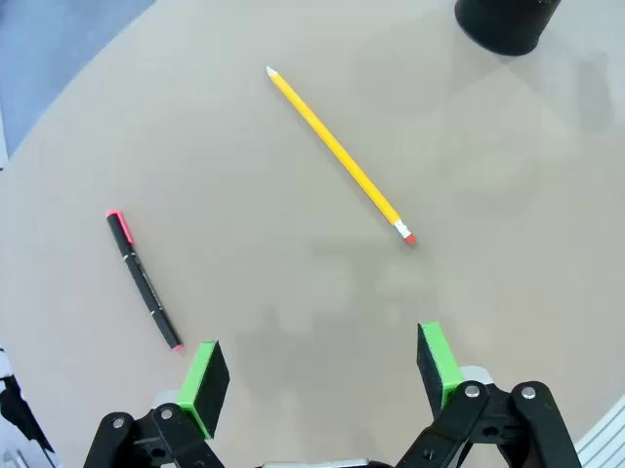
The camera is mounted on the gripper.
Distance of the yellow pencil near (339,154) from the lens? Approx. 25.4 cm.
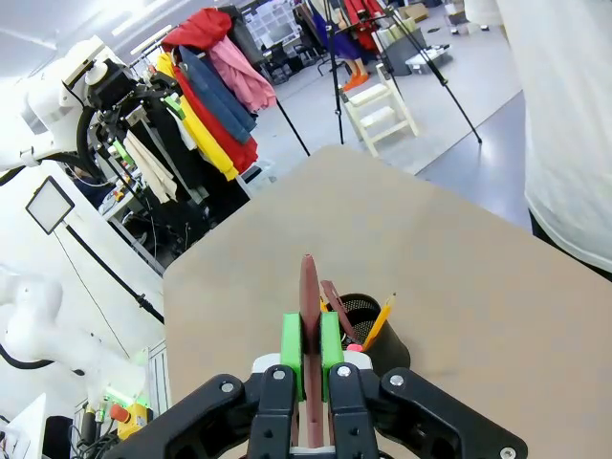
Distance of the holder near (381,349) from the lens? Approx. 33.6 cm.
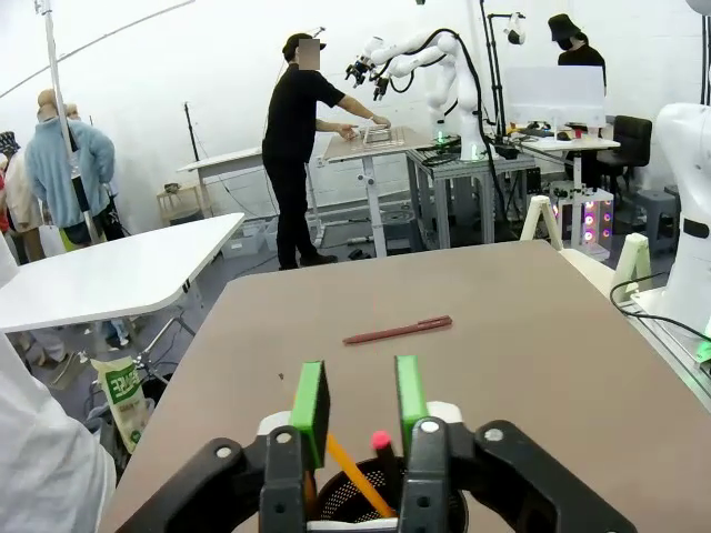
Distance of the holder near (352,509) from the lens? Approx. 21.0 cm.
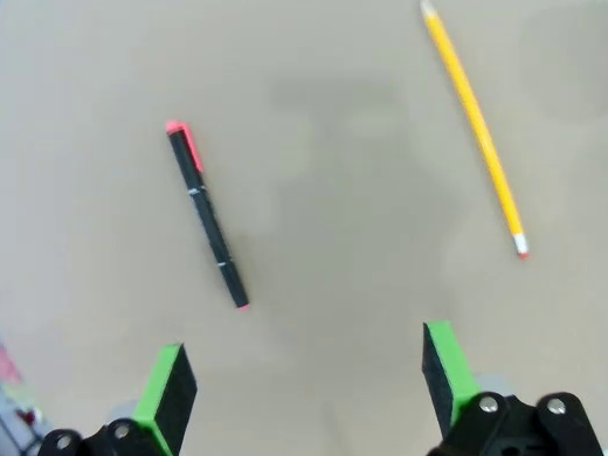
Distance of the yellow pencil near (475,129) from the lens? Approx. 25.4 cm.
